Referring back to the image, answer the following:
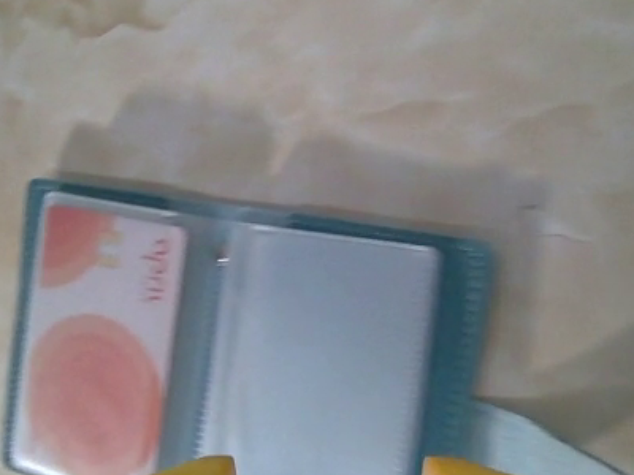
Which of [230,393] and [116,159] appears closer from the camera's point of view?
[230,393]

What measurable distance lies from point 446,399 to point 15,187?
172mm

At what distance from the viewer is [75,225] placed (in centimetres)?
20.1

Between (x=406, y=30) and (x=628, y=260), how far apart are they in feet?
0.28

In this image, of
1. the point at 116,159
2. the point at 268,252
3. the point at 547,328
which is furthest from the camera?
the point at 116,159

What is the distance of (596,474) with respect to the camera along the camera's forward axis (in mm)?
148

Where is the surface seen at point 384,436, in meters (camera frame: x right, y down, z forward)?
(0.018, 0.052, 0.162)

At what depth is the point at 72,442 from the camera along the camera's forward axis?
0.656 ft

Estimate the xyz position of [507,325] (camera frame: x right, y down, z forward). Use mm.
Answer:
(49, 23, 159)

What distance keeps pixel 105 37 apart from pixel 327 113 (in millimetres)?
89

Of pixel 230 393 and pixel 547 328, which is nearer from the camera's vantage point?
pixel 547 328

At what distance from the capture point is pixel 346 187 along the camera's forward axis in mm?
178

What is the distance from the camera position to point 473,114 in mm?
165

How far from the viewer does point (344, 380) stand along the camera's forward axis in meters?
0.17

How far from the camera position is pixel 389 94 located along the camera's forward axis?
174mm

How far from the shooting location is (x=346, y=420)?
0.547ft
